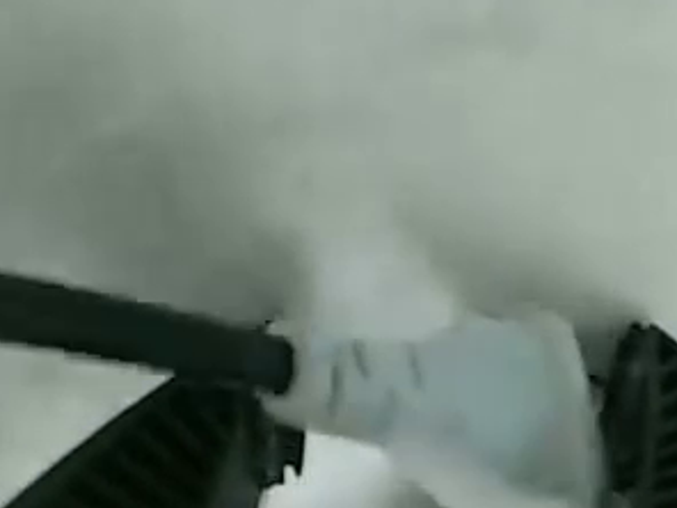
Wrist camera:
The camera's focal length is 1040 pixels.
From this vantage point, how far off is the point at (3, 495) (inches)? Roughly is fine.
5
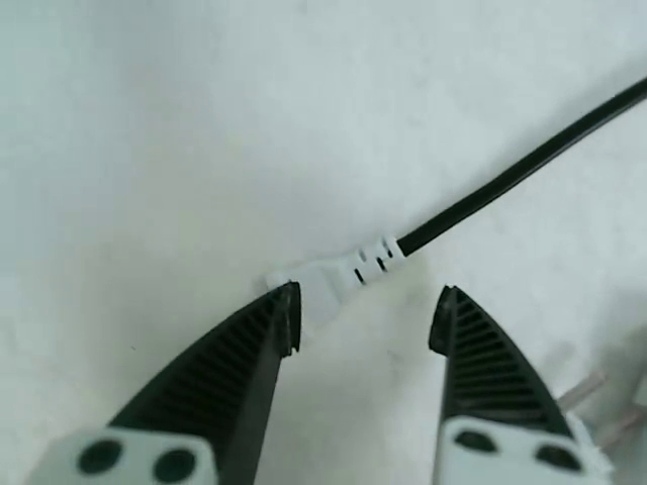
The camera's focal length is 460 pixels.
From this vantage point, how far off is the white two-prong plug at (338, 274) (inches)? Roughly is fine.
6
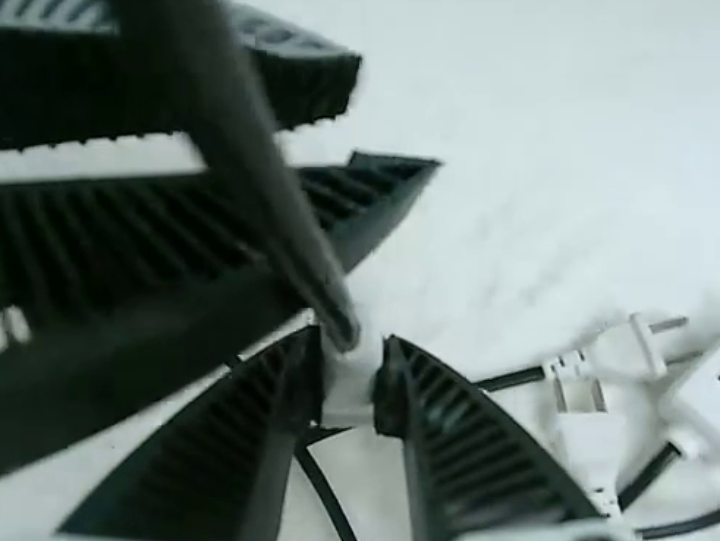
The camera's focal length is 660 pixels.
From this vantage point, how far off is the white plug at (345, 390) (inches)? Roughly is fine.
5
